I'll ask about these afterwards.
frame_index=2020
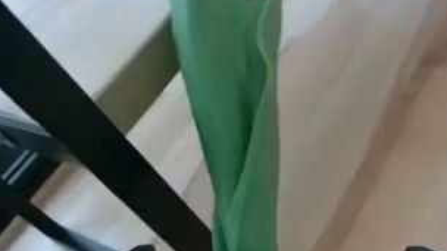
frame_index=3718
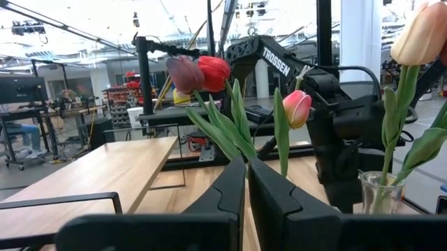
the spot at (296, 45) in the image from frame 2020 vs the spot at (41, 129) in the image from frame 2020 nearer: The spot at (41, 129) in the image from frame 2020.
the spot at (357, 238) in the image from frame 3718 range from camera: 3.6 centimetres.
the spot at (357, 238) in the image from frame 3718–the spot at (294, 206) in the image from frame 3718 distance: 2.6 centimetres.
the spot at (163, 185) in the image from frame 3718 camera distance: 65.2 centimetres.
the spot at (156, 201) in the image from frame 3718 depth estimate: 57.2 centimetres.
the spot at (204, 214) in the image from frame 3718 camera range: 3.6 centimetres.
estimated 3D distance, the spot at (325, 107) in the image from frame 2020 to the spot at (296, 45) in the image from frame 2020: 7.8 centimetres.
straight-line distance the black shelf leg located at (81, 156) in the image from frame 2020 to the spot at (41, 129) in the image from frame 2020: 1.1 centimetres.
